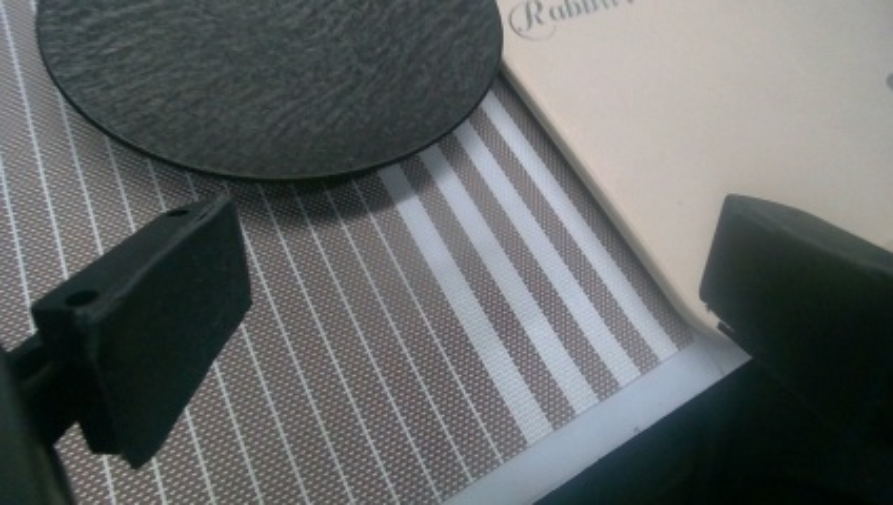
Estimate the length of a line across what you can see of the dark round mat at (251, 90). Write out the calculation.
Physical size ≈ 17.5 cm
Opposite edges: (60, 90), (487, 90)
Size in the image = 487 - 60 = 427 px
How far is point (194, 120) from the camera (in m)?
0.186
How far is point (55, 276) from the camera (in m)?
0.167
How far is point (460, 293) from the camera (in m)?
0.189
